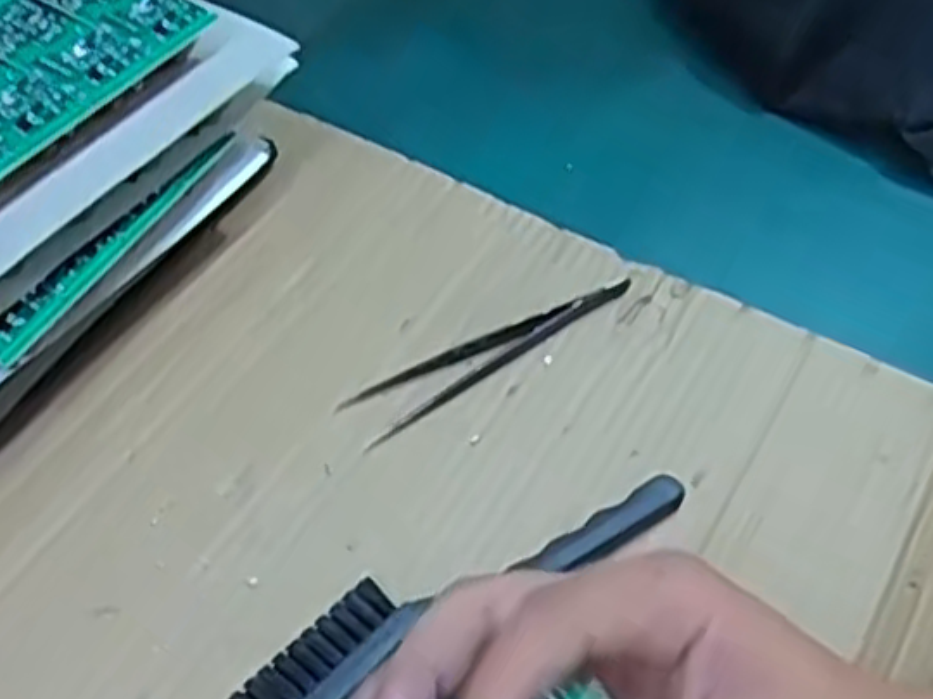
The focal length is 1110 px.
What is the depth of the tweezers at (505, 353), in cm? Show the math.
Edges: (367, 446), (627, 289)
Physical size parallel to the image plane ≈ 12.1 cm
Size in pixels = √((627 − 367)² + (446 − 289)²) = 304 px
Depth = focal length × physical size / size in pixels = 1110 × 12.1 / 304 = 44.2 cm
